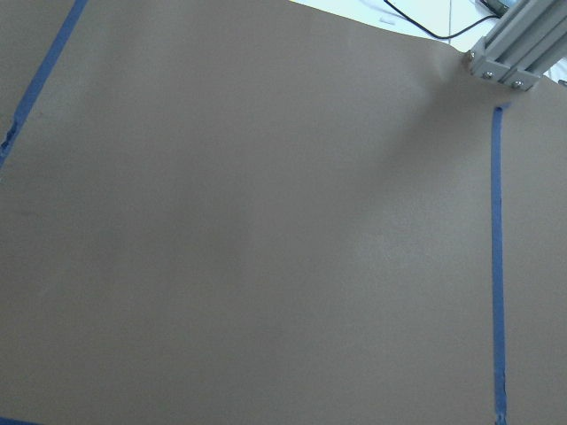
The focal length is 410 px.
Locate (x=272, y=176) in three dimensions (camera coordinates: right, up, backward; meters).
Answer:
(-0.009, 0.031, -0.335)

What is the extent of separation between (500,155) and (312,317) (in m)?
0.243

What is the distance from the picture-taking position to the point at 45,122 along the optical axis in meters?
0.314

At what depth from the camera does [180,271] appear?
0.967 feet

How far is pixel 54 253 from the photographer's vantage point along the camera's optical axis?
0.282 meters

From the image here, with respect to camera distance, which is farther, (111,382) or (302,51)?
(302,51)

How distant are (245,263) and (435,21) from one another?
48.9cm

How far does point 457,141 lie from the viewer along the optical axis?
385 millimetres

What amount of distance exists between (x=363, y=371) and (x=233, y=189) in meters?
0.166

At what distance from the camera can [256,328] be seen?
0.290 metres

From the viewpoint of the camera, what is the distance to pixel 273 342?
28.9cm

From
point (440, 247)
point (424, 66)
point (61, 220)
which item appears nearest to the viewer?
point (61, 220)

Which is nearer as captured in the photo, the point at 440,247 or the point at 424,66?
the point at 440,247

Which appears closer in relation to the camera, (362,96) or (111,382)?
(111,382)

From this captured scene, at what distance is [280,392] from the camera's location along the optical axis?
0.910ft

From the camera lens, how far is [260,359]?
0.930ft

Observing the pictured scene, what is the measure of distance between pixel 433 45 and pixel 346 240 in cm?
23.9

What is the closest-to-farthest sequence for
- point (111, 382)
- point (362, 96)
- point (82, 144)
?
1. point (111, 382)
2. point (82, 144)
3. point (362, 96)

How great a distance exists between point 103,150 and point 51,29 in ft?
0.407

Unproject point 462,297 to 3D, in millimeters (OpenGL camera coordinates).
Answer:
(142, -66, -329)

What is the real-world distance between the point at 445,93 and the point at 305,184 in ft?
0.593

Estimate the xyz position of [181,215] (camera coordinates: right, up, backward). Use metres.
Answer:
(-0.077, 0.000, -0.309)

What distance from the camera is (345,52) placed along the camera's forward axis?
1.304ft
